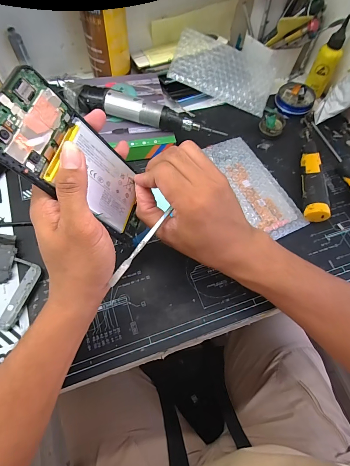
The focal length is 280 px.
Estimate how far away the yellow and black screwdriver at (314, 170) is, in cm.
41.0
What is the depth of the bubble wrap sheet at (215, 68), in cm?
46.0
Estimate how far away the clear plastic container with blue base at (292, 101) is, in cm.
47.7
